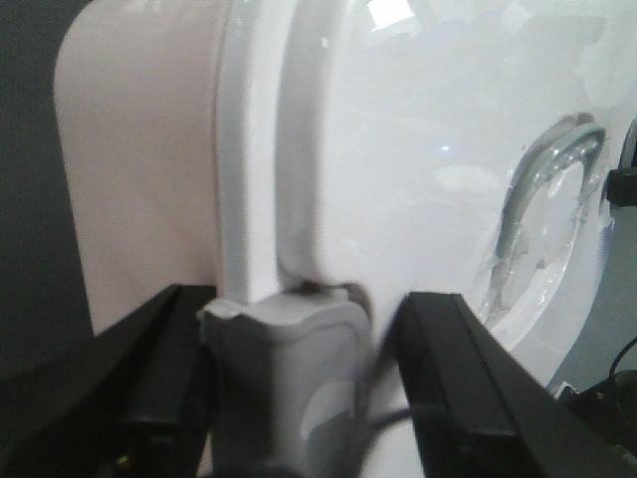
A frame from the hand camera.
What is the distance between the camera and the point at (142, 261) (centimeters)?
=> approx. 11.8 cm
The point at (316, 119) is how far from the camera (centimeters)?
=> approx. 8.3 cm
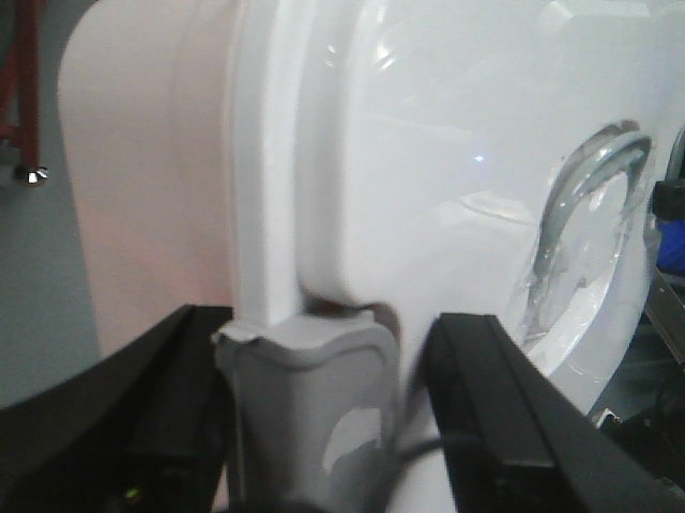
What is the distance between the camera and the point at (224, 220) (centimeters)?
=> approx. 9.3 cm
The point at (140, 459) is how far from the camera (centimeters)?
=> approx. 7.3 cm
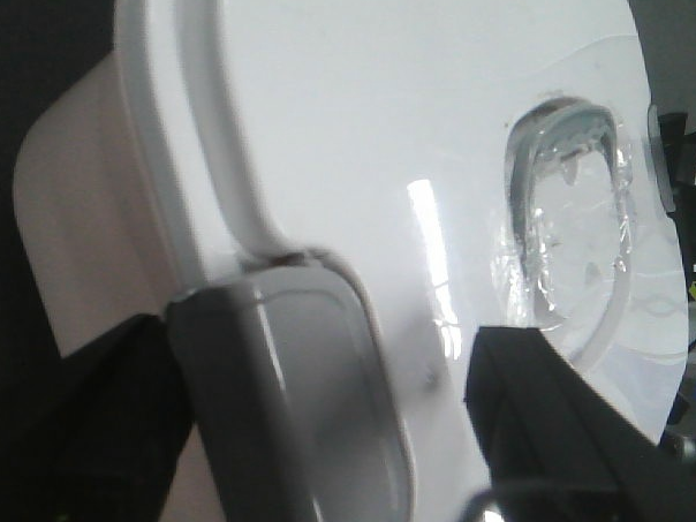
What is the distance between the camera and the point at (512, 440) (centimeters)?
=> approx. 8.7 cm
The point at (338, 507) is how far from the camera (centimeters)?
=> approx. 9.8 cm
